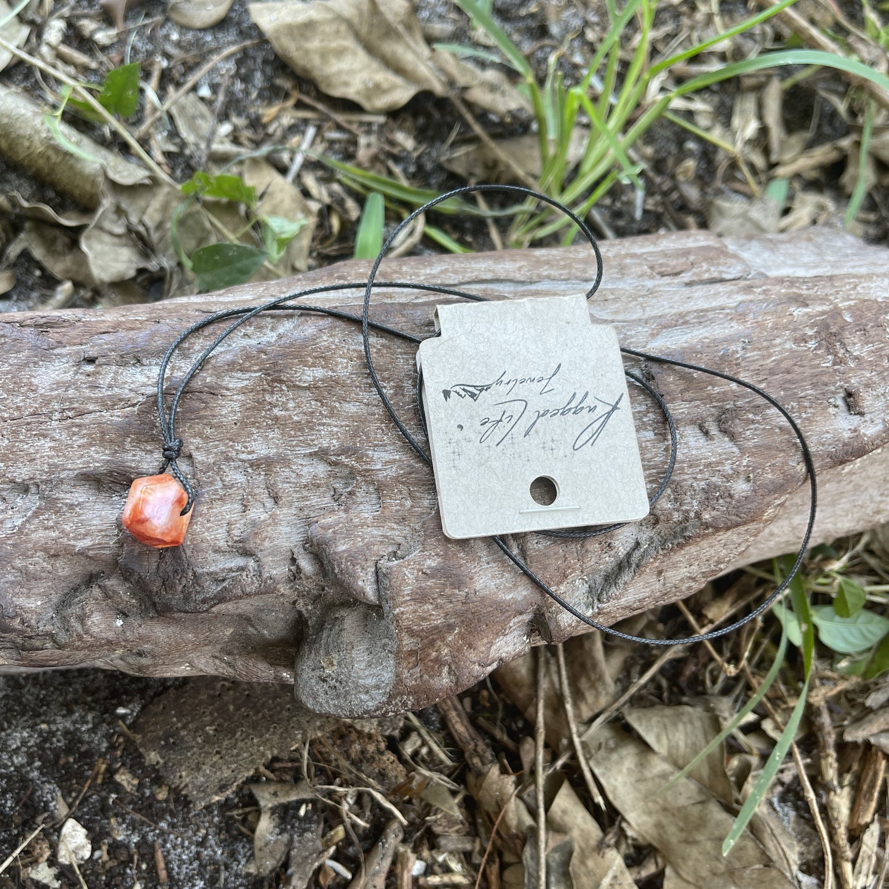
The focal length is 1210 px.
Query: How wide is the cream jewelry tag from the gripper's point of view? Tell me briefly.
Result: Close to 49 mm.
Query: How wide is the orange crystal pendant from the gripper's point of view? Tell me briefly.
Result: Close to 16 mm.
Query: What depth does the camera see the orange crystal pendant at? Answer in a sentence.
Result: It's about 262 mm away.
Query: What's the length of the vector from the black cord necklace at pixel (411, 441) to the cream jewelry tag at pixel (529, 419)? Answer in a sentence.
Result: I'd say 29 mm.
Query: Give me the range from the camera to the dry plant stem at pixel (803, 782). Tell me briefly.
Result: Maybe 355 mm.
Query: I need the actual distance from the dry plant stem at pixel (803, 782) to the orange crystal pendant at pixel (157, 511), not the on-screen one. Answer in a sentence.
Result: It comes to 210 mm.
